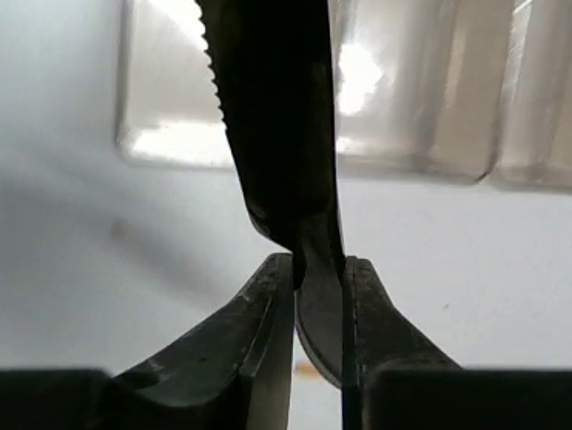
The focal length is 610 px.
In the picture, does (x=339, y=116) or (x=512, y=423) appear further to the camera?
(x=339, y=116)

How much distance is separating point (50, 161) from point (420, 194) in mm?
182

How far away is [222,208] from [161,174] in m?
0.03

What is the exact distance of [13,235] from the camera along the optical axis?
270mm

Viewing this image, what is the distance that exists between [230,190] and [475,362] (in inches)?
7.49

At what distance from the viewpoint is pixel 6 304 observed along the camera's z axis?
0.28 meters

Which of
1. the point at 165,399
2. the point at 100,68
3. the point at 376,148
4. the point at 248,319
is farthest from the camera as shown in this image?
the point at 376,148

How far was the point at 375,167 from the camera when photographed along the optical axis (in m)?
0.31

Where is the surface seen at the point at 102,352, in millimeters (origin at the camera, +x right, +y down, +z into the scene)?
(-86, 65, 295)

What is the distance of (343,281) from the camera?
13.5 cm

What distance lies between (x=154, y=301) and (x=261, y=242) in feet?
0.19

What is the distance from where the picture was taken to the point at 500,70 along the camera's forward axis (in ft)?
1.04

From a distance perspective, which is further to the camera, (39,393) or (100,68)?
(100,68)

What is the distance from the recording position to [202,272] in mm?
299

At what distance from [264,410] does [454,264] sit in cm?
26.9

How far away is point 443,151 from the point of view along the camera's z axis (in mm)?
320

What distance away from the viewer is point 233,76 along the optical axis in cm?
10.7

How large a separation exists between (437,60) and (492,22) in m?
0.04

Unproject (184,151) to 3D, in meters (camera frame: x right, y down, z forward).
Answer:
(-0.046, -0.029, 0.281)

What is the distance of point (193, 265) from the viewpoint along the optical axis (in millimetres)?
297

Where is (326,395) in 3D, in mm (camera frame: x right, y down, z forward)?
(23, 100, 338)

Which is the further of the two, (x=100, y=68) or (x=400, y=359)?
(x=100, y=68)

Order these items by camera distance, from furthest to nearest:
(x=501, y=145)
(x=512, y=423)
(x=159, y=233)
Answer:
(x=501, y=145) → (x=159, y=233) → (x=512, y=423)
